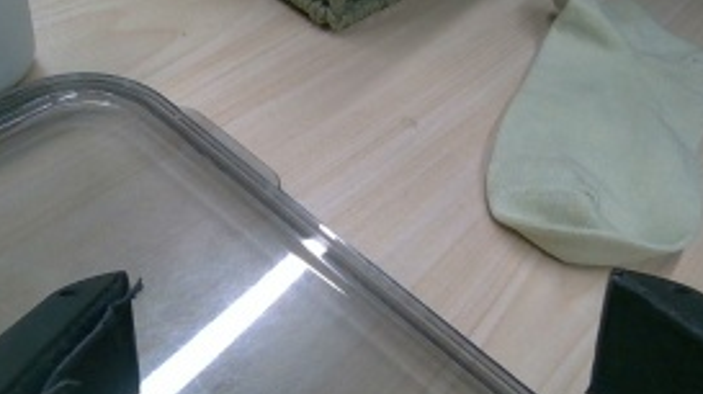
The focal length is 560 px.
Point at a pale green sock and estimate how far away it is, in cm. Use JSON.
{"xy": [593, 186], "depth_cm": 20.5}
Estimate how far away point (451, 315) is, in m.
0.161
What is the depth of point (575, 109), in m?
0.229
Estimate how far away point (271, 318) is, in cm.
14.9
